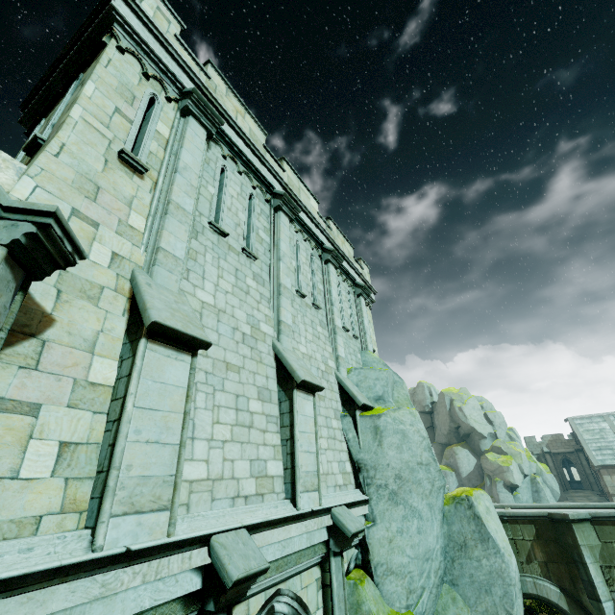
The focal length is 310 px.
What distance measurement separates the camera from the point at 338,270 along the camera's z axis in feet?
43.4

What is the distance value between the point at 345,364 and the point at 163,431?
7244 millimetres

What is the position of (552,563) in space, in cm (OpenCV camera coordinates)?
(1113, 1165, 1399)

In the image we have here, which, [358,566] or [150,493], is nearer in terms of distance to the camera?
[150,493]

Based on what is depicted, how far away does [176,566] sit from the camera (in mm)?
3383

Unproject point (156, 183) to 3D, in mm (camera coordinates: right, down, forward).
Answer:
(-2838, -2333, 5766)

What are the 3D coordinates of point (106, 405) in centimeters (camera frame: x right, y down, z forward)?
(-238, 115, 363)

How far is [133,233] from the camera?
4.91 m

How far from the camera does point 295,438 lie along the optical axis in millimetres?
5938

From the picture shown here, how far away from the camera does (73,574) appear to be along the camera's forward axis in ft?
8.60

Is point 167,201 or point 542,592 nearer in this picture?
point 167,201

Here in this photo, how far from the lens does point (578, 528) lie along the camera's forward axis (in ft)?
45.1

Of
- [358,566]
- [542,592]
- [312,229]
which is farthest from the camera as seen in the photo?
[542,592]

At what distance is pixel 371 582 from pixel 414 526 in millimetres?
1662

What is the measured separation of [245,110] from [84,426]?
966 cm

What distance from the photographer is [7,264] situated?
8.75 feet

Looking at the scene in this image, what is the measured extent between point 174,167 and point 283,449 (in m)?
5.90

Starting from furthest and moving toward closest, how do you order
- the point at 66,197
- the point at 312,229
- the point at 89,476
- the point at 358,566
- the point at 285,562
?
the point at 312,229 > the point at 358,566 > the point at 285,562 > the point at 66,197 > the point at 89,476

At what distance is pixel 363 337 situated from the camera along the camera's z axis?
13.2m

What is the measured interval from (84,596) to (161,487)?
99 cm

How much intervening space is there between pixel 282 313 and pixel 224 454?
12.2ft

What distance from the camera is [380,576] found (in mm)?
7008

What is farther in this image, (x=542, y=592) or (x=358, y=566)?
(x=542, y=592)
